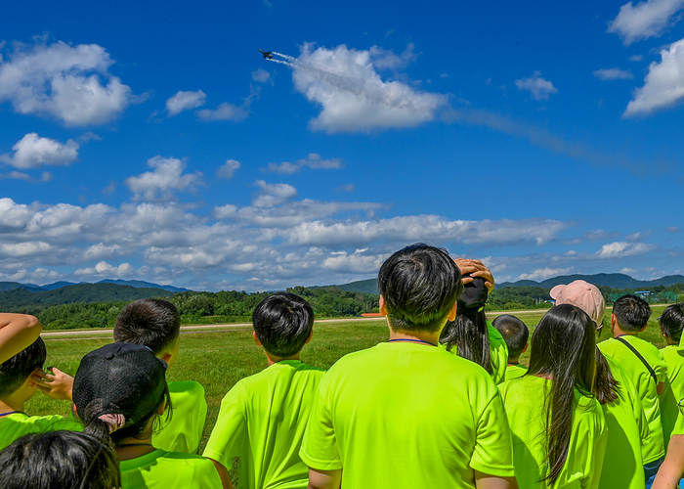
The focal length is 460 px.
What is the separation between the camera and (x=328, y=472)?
2.25m

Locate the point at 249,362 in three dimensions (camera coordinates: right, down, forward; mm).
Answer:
(-3359, 4283, 16781)

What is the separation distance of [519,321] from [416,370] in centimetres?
407

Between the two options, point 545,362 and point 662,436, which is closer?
point 545,362

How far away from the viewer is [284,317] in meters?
3.14

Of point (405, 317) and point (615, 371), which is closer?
point (405, 317)

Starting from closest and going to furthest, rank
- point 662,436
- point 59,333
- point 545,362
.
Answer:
point 545,362, point 662,436, point 59,333

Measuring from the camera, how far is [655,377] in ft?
13.9

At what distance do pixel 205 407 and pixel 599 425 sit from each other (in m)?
2.57

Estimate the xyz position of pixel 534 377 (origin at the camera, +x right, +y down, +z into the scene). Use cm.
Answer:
(118, 81, 283)

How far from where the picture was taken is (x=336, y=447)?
223 centimetres

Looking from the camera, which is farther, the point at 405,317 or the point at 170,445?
the point at 170,445

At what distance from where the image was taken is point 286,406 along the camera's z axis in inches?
116

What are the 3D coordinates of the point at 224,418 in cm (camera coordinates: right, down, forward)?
(-71, 104, 277)

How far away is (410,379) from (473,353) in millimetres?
1628

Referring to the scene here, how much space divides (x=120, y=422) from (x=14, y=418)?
4.11 ft

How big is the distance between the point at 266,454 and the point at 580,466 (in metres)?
1.89

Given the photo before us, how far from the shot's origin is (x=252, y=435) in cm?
285

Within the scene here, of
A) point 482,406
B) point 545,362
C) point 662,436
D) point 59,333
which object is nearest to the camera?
point 482,406

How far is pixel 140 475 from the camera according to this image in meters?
1.96

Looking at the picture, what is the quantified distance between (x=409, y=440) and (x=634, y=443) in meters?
1.98

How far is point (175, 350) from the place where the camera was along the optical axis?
131 inches

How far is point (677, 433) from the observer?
2775 mm
